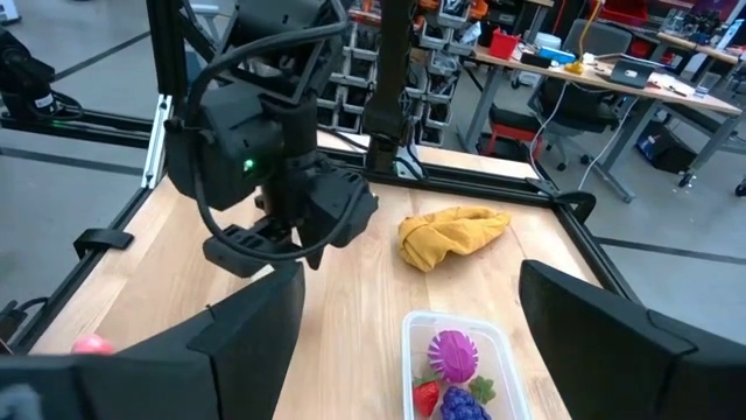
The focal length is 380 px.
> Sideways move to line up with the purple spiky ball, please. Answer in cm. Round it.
7 cm right
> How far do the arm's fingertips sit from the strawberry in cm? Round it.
31 cm
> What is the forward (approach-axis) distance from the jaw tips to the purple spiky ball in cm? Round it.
23 cm
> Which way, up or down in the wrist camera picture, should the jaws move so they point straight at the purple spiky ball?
down
